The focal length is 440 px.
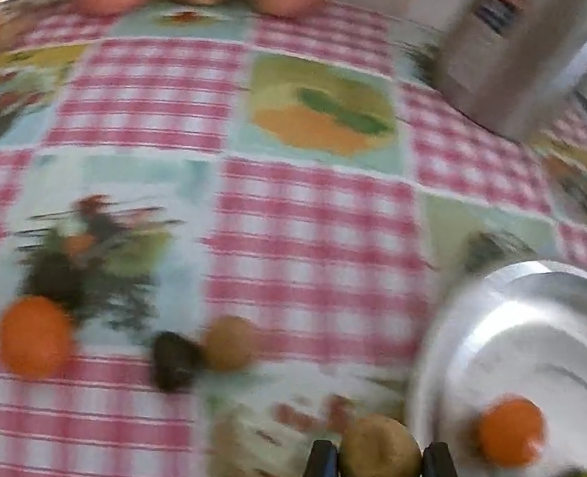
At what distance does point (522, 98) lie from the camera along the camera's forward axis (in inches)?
12.07

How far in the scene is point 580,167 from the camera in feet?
1.143

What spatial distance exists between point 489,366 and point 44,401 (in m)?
0.230

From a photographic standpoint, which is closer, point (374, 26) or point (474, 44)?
point (474, 44)

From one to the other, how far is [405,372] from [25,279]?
0.669 ft

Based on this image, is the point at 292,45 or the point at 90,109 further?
the point at 292,45

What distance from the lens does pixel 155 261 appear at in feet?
0.697

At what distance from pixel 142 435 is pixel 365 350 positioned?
11.4cm

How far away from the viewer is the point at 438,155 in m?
0.295

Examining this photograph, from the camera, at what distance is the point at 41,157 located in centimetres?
23.5

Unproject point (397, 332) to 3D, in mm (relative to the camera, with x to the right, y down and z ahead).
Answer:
(53, 48, 215)

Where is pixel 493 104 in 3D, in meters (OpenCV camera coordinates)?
(0.156, -0.118, 0.320)

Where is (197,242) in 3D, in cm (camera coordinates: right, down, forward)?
(-5.0, 0.0, 22.3)

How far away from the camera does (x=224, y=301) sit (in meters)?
0.208

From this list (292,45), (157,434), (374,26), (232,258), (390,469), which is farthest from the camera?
(374,26)

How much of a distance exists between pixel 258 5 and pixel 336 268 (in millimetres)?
266

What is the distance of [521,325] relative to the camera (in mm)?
229

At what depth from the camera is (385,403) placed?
0.193 meters

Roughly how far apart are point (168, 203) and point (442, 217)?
0.165 metres

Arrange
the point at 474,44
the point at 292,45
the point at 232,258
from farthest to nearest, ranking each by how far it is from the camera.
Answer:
the point at 292,45 → the point at 474,44 → the point at 232,258

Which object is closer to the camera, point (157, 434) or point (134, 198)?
point (157, 434)

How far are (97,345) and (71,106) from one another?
16.9 centimetres

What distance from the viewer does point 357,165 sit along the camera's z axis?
0.894ft
